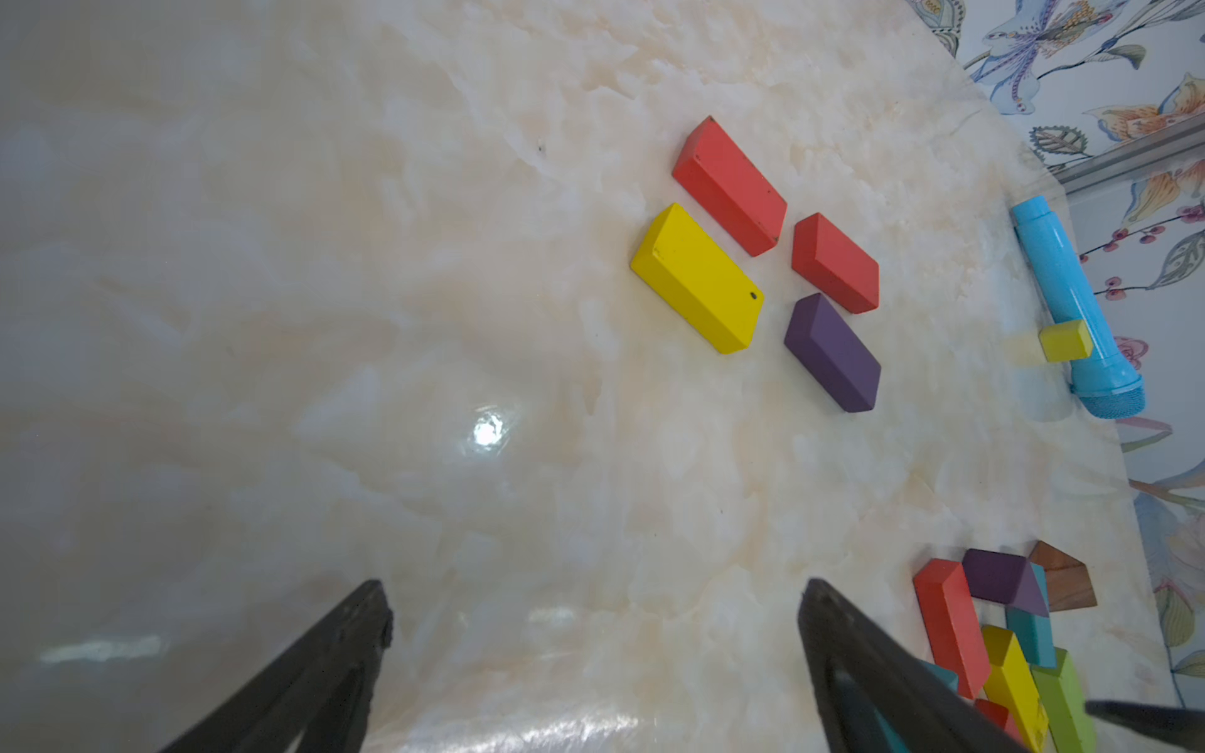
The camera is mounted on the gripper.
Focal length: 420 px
the purple brick at (x=832, y=352) broader than 5.2 centimeters
(Y/N)
N
How long is the purple brick at (x=832, y=352) physically? A rough figure will do. Reply in plain English.
About 7 centimeters, I think.
Estimate how far from the lens the purple brick at (x=832, y=352) is. A rough figure will do. Reply in plain English.
It's about 21 centimeters away.
